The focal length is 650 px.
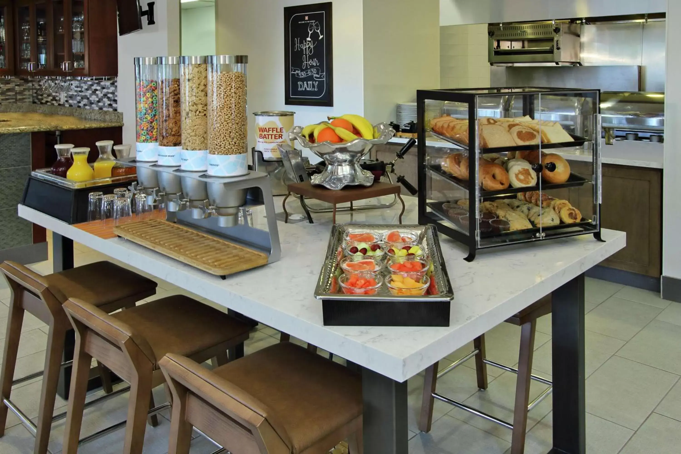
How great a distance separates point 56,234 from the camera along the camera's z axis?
2.81 m

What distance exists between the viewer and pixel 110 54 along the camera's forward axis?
6.73 m

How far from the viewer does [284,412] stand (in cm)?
158

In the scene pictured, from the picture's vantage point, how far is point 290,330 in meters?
1.54

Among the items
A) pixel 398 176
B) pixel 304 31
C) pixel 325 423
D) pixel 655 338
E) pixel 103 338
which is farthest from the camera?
pixel 304 31

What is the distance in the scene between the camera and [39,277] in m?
2.15

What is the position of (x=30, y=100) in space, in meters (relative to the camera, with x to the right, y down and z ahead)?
(-3.73, -1.52, 7.78)

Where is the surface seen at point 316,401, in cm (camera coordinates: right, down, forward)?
(-6, 44, 164)

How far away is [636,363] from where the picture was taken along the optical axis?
3.18 metres

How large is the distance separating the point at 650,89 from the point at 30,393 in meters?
5.91

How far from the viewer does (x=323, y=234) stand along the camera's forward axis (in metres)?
2.29

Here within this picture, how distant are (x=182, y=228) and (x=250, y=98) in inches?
169

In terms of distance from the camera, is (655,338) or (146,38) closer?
(655,338)

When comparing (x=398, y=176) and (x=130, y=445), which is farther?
(x=398, y=176)

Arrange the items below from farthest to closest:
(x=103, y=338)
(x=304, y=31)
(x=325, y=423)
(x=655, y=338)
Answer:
(x=304, y=31)
(x=655, y=338)
(x=103, y=338)
(x=325, y=423)

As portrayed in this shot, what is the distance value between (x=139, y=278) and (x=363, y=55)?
333 cm

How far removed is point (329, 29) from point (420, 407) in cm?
363

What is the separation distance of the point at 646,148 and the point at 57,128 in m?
4.72

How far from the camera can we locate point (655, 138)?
5.68 m

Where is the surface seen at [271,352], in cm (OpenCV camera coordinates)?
(-20, 37, 189)

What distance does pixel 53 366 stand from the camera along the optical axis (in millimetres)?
2213

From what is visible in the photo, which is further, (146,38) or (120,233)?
(146,38)

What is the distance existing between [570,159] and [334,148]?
2.67 ft
